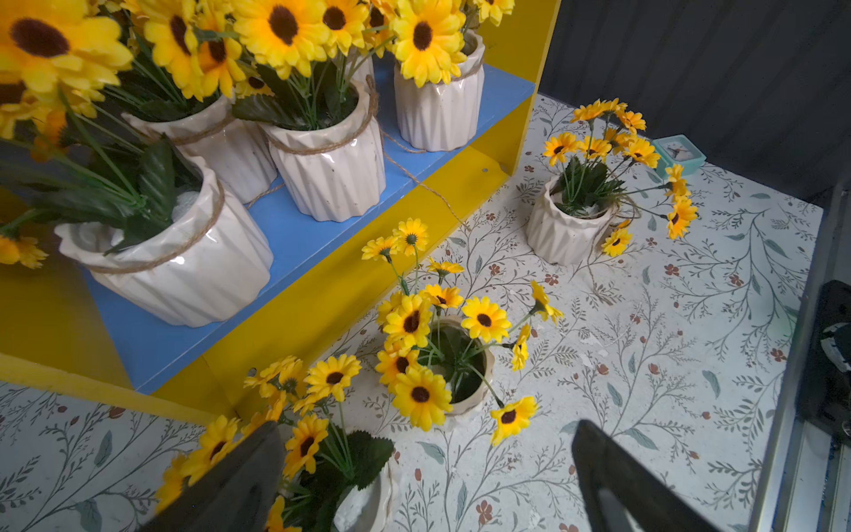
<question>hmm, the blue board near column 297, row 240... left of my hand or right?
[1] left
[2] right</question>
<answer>[1]</answer>
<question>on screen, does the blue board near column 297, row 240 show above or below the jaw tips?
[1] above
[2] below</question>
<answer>[1]</answer>
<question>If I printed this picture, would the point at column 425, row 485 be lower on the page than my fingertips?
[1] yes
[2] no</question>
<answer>[1]</answer>
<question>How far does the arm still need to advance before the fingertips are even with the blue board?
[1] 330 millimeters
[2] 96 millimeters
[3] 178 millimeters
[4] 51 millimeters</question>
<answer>[3]</answer>
